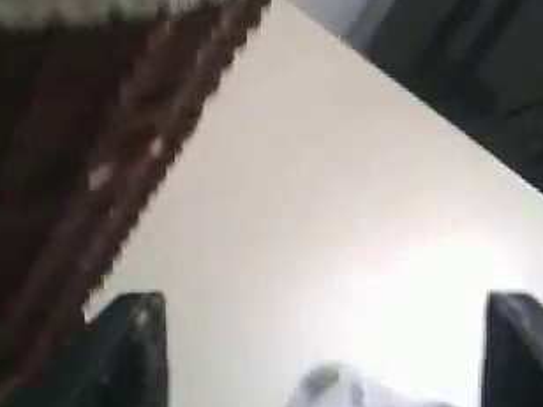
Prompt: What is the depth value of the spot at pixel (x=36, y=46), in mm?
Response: 281

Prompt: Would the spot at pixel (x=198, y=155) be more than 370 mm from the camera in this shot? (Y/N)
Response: Y

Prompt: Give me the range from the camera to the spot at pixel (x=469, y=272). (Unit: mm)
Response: 812

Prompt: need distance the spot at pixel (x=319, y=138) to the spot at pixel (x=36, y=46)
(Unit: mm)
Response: 599

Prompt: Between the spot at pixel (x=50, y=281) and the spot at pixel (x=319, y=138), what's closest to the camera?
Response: spot at pixel (x=50, y=281)

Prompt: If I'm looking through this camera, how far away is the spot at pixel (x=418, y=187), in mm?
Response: 879

